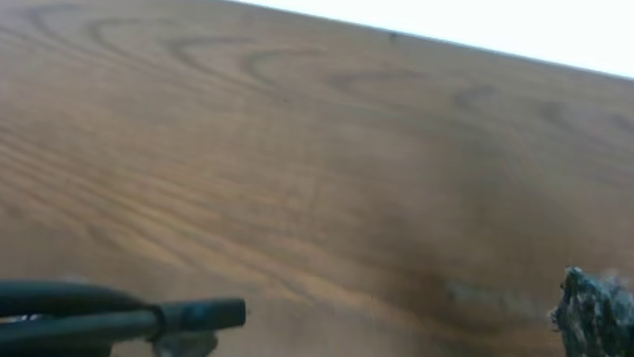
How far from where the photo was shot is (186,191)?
0.41 m

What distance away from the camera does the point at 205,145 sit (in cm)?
44.1

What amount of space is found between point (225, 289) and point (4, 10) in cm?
48.2

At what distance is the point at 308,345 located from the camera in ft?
1.10

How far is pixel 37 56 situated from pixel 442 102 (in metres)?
0.46

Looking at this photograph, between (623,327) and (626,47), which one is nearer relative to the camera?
(623,327)

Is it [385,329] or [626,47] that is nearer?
[385,329]

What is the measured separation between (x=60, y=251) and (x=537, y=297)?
0.40 metres

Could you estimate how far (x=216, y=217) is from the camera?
0.40 metres

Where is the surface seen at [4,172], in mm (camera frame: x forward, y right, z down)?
(418, -295, -6)

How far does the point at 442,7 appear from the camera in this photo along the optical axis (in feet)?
1.62

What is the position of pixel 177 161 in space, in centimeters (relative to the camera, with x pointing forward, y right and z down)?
(42.8, -13.4, -1.7)

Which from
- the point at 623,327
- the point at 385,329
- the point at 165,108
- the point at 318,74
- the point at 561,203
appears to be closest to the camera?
the point at 623,327

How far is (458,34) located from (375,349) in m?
0.37

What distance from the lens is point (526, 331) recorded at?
0.34 m

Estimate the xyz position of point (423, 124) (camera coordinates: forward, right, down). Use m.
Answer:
(0.460, 0.111, -0.056)

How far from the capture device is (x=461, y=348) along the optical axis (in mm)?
336

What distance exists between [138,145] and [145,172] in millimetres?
36

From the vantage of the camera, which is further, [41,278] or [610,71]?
[610,71]

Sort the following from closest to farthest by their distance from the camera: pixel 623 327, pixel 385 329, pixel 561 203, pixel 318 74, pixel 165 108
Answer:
pixel 623 327, pixel 385 329, pixel 561 203, pixel 165 108, pixel 318 74

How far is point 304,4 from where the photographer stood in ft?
1.78

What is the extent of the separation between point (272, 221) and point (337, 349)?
122 millimetres

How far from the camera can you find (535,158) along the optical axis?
437mm
